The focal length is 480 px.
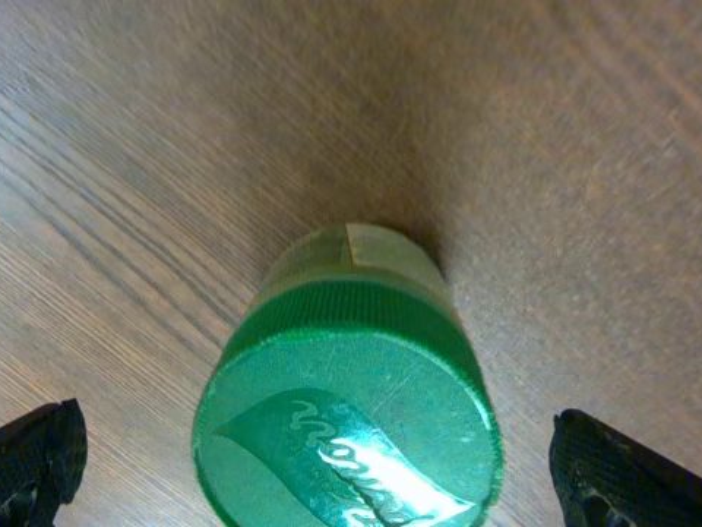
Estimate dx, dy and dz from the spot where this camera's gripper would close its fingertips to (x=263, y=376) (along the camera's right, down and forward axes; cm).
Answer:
(-0.8, -1.2, 0.0)

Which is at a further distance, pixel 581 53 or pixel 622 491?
pixel 581 53

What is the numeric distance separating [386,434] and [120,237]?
12.9cm

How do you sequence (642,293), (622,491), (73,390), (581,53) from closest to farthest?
1. (622,491)
2. (581,53)
3. (642,293)
4. (73,390)

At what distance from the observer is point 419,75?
0.503 ft

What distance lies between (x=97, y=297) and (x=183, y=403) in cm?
5.6

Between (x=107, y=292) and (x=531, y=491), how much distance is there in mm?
190

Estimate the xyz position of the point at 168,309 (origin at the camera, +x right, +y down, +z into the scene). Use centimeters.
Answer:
(-7.2, 1.8, 18.2)

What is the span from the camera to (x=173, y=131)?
0.526ft

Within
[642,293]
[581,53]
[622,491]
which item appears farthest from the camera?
[642,293]

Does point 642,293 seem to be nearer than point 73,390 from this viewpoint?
Yes

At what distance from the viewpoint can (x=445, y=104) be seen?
0.156m

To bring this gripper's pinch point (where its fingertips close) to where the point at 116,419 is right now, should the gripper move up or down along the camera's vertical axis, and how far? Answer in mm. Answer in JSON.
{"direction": "down", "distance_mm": 34}

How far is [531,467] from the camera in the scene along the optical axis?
0.198 m

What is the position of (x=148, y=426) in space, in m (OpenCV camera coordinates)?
(-0.088, 0.071, 0.199)

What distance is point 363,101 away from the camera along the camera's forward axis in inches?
6.15

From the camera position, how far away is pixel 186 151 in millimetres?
162

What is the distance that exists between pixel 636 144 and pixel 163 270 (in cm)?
16.8

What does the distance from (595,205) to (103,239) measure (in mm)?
176

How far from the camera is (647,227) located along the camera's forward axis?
0.546ft

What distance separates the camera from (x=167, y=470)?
0.206 metres

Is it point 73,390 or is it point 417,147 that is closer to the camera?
point 417,147

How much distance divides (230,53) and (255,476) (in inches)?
5.02

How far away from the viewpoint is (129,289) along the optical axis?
180 millimetres

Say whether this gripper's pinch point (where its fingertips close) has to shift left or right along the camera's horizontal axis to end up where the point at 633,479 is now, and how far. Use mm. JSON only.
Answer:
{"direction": "right", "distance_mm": 51}

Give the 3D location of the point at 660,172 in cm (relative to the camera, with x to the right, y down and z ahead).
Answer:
(9.9, -2.9, 16.1)

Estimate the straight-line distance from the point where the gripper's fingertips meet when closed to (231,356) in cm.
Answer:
2.2
